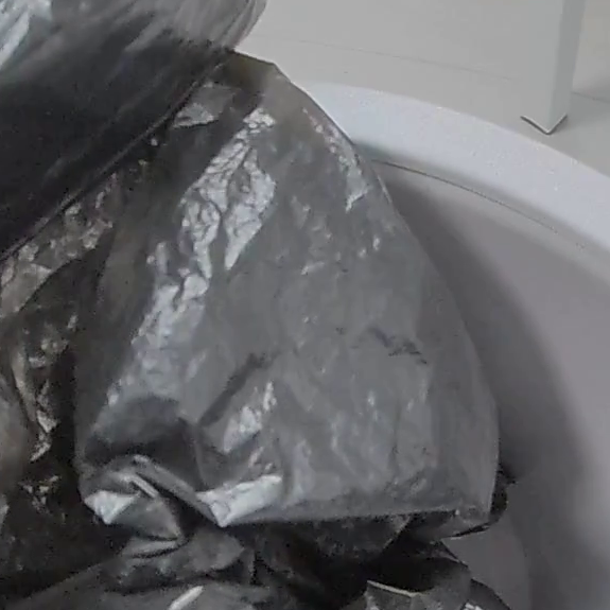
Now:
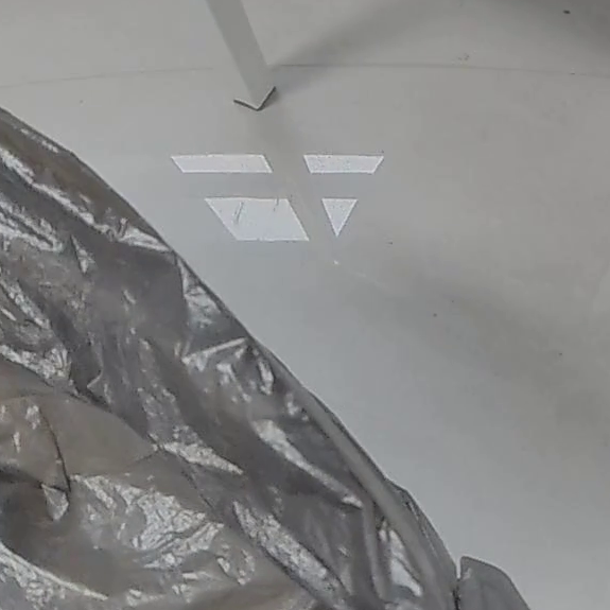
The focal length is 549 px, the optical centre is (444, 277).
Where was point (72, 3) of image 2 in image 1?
out of view
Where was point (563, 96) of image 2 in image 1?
out of view
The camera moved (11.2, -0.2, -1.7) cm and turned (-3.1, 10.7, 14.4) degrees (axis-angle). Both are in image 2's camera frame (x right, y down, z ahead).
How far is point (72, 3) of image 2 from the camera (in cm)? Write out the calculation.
Same point in image 1: out of view, so can't triangulate
Depth by eye ~ 43.0 cm
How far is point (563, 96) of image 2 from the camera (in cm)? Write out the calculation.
Same point in image 1: out of view, so can't triangulate
Depth by eye ~ 39.8 cm
